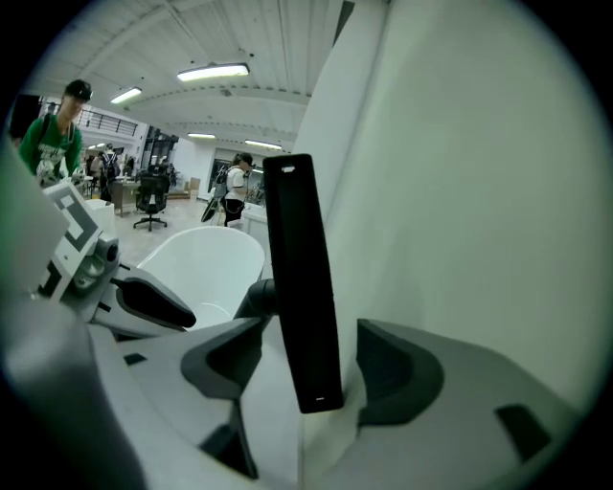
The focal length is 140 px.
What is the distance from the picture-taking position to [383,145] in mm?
198

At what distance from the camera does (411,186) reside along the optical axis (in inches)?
4.99

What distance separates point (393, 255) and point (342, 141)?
42.9cm

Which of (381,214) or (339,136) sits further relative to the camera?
(339,136)

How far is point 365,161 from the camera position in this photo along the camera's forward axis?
0.872 feet

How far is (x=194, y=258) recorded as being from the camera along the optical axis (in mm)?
883

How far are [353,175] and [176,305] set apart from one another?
39.8cm

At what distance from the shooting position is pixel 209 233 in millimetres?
1000

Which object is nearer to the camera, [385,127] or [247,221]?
[385,127]

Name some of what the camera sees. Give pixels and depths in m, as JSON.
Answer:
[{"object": "floor nozzle", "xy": [302, 287], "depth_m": 0.101}]

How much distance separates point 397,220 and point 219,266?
1120 mm

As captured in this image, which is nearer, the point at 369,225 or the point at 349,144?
the point at 369,225

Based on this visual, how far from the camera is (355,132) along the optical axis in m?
0.383

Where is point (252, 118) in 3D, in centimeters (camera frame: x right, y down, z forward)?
(-146.0, -341.6, 302.4)

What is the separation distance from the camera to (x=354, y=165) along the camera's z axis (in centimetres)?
32.5

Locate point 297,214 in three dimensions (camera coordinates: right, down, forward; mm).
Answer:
(-7, -22, 104)

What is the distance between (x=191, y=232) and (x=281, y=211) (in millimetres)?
1156

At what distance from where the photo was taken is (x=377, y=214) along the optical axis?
18.1 centimetres
